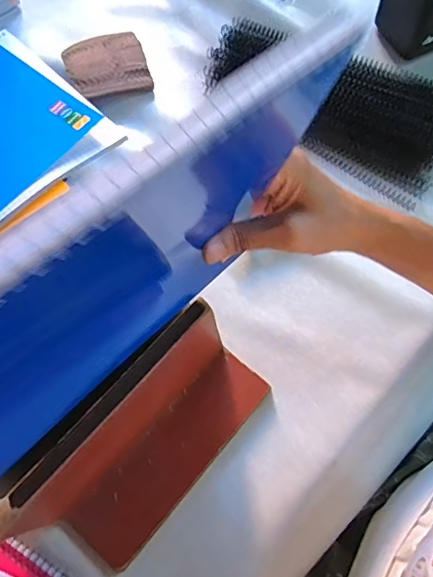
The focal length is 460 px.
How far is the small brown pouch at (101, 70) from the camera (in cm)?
55.5
